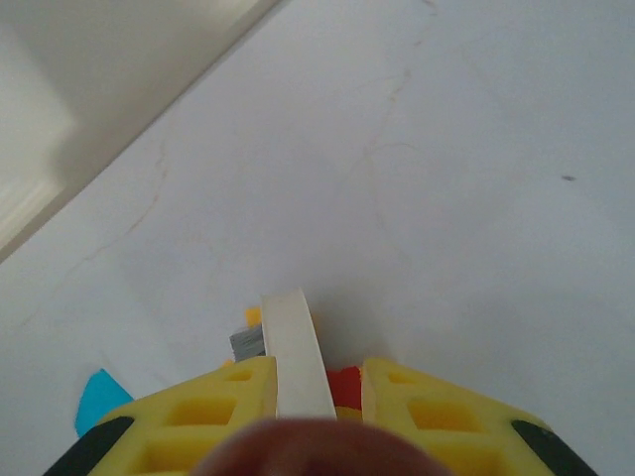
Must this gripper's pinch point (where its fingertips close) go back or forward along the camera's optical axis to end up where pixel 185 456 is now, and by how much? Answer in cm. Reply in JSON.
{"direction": "back", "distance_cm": 3.3}

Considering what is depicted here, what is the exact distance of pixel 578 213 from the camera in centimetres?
18.9

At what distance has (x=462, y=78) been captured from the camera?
22.5 centimetres

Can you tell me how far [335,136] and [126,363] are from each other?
218 mm

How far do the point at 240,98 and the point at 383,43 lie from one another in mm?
108

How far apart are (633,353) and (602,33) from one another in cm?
16.1

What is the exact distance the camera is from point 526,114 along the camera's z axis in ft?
0.681

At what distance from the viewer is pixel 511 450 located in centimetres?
5.7

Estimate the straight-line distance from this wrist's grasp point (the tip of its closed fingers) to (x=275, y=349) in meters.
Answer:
0.068

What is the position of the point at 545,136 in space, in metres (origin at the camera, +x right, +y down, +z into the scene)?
(0.120, -0.053, 0.202)

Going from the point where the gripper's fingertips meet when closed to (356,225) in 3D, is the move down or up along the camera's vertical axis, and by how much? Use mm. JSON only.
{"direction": "up", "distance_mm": 41}

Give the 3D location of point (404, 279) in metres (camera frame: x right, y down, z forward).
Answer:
(0.049, 0.023, 0.216)

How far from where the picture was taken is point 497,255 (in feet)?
0.655

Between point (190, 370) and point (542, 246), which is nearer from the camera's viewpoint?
point (542, 246)

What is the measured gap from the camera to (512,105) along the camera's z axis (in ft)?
0.693

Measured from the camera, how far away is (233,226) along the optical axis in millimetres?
267

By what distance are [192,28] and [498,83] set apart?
0.224m

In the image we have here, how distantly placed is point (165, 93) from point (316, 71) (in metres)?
0.139

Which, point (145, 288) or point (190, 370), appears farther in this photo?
point (145, 288)

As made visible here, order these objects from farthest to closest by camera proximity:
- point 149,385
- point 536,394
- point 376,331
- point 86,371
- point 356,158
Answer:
point 86,371
point 149,385
point 356,158
point 376,331
point 536,394

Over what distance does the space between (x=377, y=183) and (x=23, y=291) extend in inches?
12.69

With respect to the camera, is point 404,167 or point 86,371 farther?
point 86,371

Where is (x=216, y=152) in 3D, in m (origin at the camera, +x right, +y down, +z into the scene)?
(-0.072, -0.063, 0.285)

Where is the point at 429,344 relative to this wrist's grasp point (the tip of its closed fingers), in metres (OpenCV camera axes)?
(0.058, 0.022, 0.110)

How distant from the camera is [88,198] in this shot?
33.0 centimetres

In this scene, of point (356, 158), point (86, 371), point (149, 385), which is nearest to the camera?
point (356, 158)

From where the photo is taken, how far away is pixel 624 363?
0.171 meters
